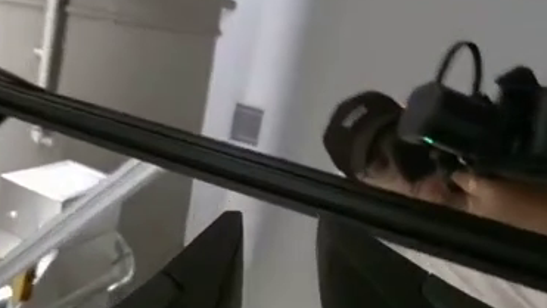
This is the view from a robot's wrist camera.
Along the camera's viewing axis, pixel (114, 270) is 2.16 m out.
distance from pixel (534, 55) to pixel (276, 70) is roughly 1.63 m
Seen from the camera, pixel (378, 78) lies at a depth of 3.25 m.
In the depth comparison of pixel (276, 70) and pixel (534, 55), the closer one is pixel (534, 55).
From the lens, pixel (304, 19) is about 3.37 m away.
The distance from the camera to pixel (49, 67) is 1.86 m.
A straight line from pixel (114, 270) to pixel (304, 19) would be 2.13 m long.
Pixel (297, 236) sits 3.63 m from the camera.
